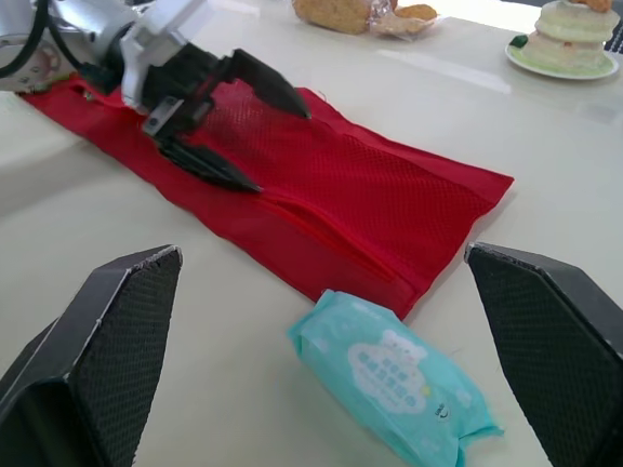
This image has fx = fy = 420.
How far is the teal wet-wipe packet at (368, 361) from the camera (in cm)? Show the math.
Real size: about 9.0 cm
Edge pixels: (310, 313), (468, 444)
Size in pixels = sqrt((468 - 310)^2 + (444 - 313)^2) = 205 px
Distance = focal length * real size / size in pixels = 420 * 9.0 / 205 = 18.4 cm
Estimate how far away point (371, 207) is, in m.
0.286
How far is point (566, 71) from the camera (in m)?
0.450
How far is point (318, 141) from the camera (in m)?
0.350
